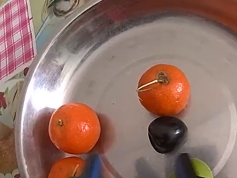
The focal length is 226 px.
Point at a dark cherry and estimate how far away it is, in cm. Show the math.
Position in the image: (167, 135)
Endpoints: (150, 141), (185, 126)
Apparent span = sqrt((185 - 150)**2 + (141 - 126)**2) = 38 px
True span ~ 2.6 cm
Distance from the camera = focal length * true span / apparent span = 226 * 2.6 / 38 = 15.5 cm
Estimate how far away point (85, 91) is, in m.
0.193
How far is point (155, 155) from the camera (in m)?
0.166
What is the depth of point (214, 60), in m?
0.172
